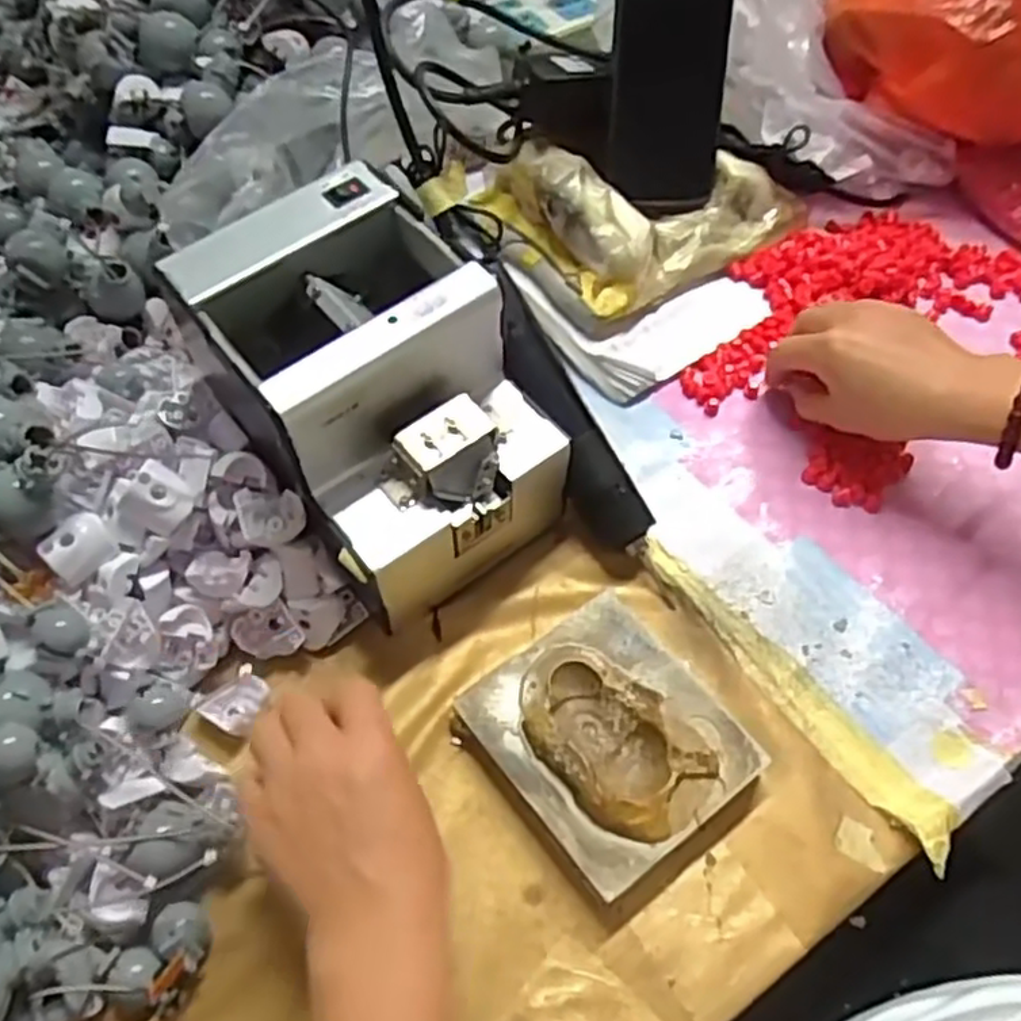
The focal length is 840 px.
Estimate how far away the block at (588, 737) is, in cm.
40.4
